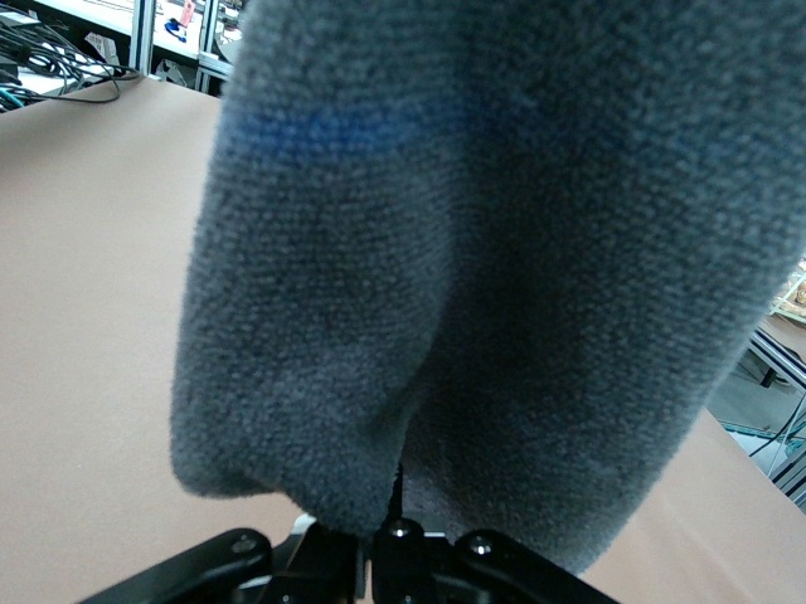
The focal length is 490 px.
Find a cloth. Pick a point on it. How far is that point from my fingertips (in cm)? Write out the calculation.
Where the fingertips would meet: pixel (376, 491), depth ~ 16.4 cm
Cloth: pixel (479, 278), depth ~ 10.5 cm
Forward = object depth - fingertip depth = 10.5 - 16.4 = -5.9 cm
Right of the fingertips ~ 2.6 cm
Down from the fingertips ~ -6.8 cm
Straight-line distance = sqrt(forward**2 + right**2 + down**2) = sqrt((-5.9)**2 + 2.6**2 + (-6.8)**2) = 9.4 cm
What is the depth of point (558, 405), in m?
0.11
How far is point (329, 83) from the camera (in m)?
0.07
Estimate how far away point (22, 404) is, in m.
0.38
